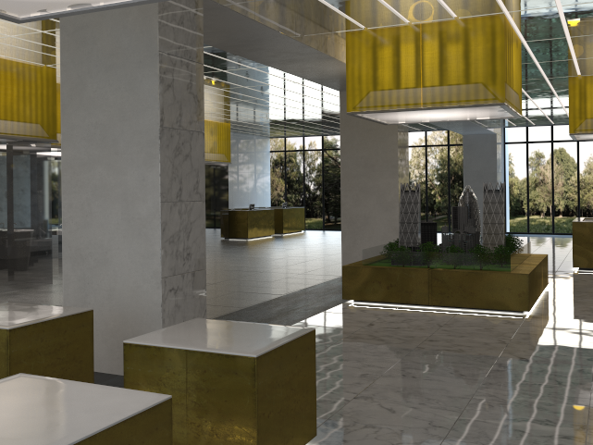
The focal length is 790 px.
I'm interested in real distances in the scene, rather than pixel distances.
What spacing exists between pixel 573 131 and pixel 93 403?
78.7 ft

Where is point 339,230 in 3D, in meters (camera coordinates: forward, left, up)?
(50.35, -2.42, -0.49)

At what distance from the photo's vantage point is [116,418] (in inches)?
182

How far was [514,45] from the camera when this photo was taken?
1841cm

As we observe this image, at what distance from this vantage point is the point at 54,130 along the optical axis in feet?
67.1

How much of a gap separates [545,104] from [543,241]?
8340 mm

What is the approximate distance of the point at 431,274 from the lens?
17.5 m

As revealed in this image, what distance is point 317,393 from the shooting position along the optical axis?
10134mm

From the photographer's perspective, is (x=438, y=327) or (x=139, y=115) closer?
(x=139, y=115)

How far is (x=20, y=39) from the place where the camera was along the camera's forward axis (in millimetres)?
16417

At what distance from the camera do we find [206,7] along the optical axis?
12.2m

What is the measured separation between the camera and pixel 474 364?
1222 cm

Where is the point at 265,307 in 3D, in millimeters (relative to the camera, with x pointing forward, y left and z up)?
(17312, 710, -1821)

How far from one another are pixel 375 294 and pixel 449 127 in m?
22.4

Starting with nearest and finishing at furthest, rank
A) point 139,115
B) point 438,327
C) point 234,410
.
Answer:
point 234,410 < point 139,115 < point 438,327

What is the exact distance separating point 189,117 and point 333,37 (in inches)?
287

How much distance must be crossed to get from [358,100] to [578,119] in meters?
11.5

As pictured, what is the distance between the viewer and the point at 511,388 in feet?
35.8

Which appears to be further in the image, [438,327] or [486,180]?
[486,180]

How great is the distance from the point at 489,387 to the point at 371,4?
24.3ft

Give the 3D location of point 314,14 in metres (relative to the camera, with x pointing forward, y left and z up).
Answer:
(15.58, -0.33, 4.02)

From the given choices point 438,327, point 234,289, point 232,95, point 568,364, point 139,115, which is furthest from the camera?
point 232,95

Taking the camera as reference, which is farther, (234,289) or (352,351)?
(234,289)
